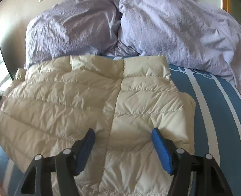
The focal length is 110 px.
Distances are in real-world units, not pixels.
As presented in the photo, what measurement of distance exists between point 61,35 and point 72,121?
15.52 inches

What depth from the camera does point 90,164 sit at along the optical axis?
97mm

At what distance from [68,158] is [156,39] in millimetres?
356

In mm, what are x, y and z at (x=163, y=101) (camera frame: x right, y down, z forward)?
(56, 4, 133)

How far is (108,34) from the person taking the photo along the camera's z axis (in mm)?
352

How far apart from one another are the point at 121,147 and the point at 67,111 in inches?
3.51

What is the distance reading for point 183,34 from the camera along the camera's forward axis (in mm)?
255

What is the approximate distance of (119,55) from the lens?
392mm

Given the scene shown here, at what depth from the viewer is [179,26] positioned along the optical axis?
0.797 ft

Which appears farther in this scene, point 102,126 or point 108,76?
point 108,76

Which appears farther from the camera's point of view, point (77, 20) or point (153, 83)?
point (77, 20)

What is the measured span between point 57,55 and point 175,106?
475 millimetres

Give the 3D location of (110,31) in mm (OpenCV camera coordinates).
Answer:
(-41, -253, 343)

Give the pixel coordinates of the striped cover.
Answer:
(219,109)

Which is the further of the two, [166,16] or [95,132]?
[166,16]

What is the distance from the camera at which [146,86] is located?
0.522ft

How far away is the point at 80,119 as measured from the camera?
0.132 m

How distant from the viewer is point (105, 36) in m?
0.355

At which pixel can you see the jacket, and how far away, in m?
(89, 101), 0.149 m
